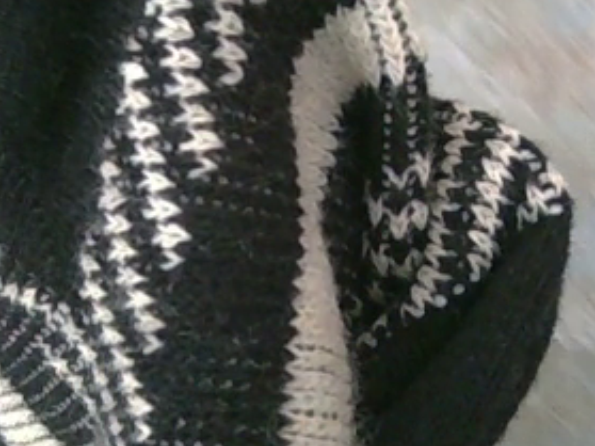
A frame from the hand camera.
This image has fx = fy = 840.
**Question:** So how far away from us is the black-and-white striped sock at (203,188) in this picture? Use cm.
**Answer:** 7.1 cm

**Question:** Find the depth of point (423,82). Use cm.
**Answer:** 8.7 cm

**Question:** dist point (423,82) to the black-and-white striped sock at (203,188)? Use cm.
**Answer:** 2.9 cm

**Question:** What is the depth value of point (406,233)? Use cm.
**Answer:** 8.4 cm

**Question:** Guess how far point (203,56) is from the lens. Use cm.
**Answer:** 7.1 cm

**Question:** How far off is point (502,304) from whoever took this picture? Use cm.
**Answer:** 8.5 cm

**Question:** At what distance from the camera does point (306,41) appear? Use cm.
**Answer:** 7.7 cm

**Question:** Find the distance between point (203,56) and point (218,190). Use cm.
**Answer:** 1.2 cm

